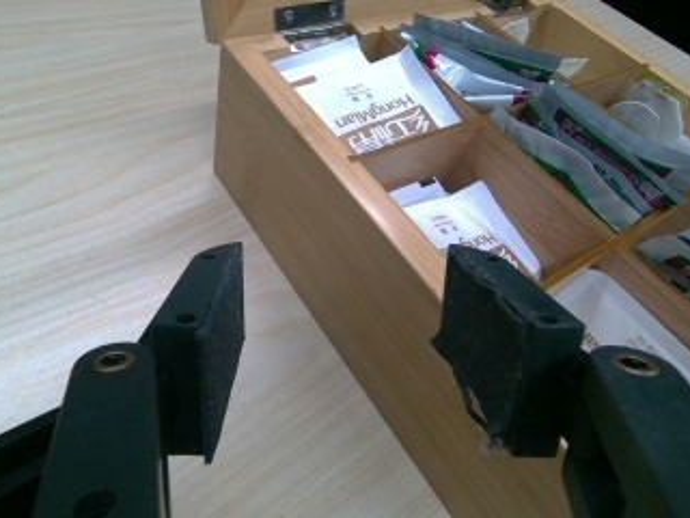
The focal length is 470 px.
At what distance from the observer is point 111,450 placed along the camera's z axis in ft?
0.160

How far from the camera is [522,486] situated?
0.137 meters

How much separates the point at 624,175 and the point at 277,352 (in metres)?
0.161

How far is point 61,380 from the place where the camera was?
0.538ft

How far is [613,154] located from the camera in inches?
7.86

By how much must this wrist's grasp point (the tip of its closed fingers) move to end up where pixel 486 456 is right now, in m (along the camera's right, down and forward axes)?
(0.042, 0.052, 0.031)

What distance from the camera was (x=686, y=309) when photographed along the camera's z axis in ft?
0.535

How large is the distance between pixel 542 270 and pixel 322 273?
0.090m

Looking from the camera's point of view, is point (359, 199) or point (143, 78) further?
point (143, 78)

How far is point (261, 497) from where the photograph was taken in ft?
0.526

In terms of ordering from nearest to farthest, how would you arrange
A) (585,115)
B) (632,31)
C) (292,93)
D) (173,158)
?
(292,93) < (585,115) < (173,158) < (632,31)

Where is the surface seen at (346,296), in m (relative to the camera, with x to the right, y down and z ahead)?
(0.000, 0.014, 0.179)

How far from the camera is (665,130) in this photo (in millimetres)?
248

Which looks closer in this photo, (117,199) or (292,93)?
(292,93)

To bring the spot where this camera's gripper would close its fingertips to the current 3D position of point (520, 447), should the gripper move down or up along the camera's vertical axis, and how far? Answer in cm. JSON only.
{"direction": "down", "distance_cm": 2.4}

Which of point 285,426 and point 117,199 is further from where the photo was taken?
point 117,199

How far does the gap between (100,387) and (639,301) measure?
177mm

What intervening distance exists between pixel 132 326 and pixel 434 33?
0.189 m

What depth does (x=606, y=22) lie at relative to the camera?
491mm

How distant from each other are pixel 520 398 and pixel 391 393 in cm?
10.5

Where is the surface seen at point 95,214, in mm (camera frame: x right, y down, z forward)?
(-117, -21, 210)

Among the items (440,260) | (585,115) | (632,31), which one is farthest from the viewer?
(632,31)

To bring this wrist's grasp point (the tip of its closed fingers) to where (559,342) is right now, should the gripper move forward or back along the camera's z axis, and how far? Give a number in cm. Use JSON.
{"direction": "back", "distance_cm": 3.9}

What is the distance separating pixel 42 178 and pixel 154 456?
216mm

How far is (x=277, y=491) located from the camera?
0.535ft

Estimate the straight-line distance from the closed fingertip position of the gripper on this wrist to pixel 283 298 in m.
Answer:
0.100

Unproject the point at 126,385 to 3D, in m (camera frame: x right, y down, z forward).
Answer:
(-0.029, 0.016, 0.059)
